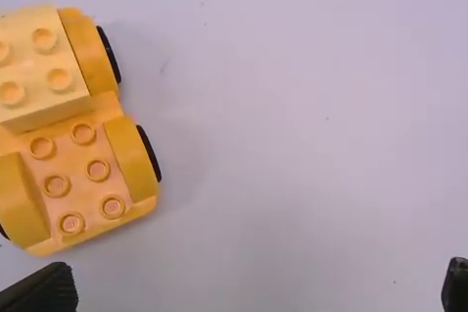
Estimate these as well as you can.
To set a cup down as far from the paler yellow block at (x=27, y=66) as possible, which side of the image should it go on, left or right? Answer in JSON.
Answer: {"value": "right"}
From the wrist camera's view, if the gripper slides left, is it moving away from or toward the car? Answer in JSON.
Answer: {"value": "toward"}
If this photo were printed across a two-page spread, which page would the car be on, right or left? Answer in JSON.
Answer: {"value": "left"}
